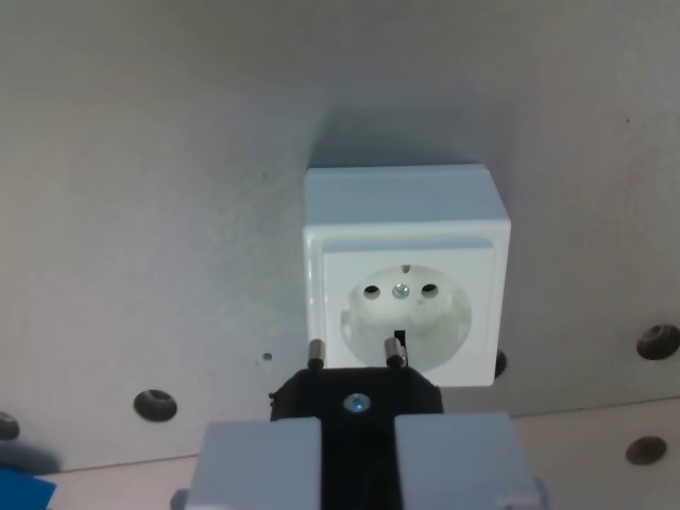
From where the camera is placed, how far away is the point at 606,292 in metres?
0.25

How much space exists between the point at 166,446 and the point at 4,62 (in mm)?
169

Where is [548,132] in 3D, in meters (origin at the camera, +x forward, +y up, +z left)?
(0.222, 0.045, -0.070)

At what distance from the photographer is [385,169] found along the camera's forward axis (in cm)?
22.3

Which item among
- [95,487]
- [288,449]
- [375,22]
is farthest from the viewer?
[95,487]

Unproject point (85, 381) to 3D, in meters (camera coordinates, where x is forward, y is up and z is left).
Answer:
(0.270, -0.050, 0.107)

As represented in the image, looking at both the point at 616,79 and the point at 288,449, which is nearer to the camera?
the point at 288,449

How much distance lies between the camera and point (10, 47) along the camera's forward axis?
20.7cm

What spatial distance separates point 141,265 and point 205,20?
3.66 inches

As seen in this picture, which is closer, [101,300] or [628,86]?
[628,86]

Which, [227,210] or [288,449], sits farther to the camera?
[227,210]

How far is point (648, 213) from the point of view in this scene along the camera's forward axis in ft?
0.78

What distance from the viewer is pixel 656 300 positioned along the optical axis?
25.6 cm

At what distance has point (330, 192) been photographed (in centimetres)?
20.7

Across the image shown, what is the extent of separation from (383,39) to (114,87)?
89 millimetres

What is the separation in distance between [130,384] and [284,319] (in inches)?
2.86

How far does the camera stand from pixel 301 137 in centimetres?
22.1

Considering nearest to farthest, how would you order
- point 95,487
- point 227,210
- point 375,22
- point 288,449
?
point 288,449 < point 375,22 < point 227,210 < point 95,487

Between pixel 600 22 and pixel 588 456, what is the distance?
190 mm

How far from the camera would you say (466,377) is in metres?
0.21

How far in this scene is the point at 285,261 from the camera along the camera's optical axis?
0.24 m

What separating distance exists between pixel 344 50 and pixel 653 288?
0.15 m

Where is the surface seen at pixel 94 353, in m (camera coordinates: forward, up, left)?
(0.263, -0.037, 0.101)
